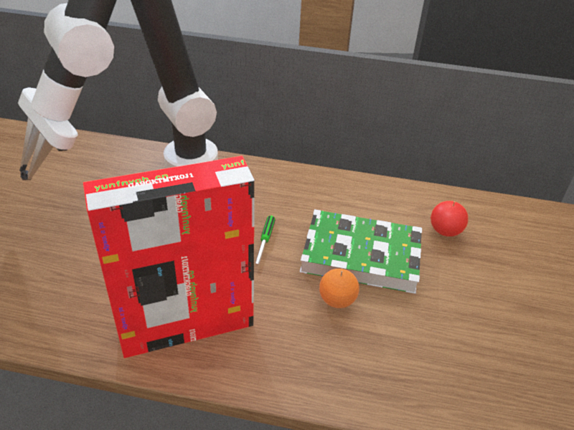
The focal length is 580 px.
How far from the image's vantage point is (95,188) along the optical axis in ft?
2.260

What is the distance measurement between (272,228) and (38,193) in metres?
0.468

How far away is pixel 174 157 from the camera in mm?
1174

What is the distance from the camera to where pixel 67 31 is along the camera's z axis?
853 millimetres

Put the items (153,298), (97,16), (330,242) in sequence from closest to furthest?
1. (153,298)
2. (97,16)
3. (330,242)

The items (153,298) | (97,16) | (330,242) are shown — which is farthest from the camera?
(330,242)

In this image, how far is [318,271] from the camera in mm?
990

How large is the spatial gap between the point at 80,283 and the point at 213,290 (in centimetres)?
27.5

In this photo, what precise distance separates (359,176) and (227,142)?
0.418m

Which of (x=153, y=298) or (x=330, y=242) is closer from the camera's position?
(x=153, y=298)

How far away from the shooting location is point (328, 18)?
7.584 feet

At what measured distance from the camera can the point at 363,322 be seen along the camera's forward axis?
36.32 inches

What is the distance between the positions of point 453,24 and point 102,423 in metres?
1.701

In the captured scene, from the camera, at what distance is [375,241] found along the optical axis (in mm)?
1021

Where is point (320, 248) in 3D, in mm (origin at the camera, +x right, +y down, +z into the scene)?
(58, 58, 1002)

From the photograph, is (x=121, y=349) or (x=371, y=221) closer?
(x=121, y=349)

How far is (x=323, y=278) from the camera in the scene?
0.928 meters

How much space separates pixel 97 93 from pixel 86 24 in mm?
618

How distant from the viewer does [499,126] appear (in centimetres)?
129.7

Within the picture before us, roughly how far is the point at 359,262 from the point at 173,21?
0.519m

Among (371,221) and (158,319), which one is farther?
(371,221)

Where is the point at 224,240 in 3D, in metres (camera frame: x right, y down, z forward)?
(-0.083, 0.034, 0.764)

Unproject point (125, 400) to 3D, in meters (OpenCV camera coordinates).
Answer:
(-0.508, 0.583, 1.807)
